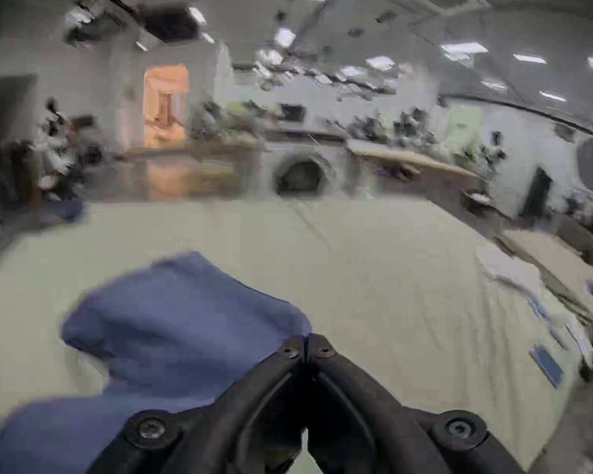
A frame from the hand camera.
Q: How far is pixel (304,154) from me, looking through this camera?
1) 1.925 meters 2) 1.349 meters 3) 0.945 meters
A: 2)
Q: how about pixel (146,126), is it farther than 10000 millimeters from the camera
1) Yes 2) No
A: 2)
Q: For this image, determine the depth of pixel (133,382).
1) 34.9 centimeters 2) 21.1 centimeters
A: 2)
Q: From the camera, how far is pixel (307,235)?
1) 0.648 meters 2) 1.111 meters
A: 1)
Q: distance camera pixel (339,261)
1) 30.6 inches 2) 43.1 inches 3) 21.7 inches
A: 3)
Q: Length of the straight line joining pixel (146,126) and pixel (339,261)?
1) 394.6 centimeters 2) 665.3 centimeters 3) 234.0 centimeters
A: 2)
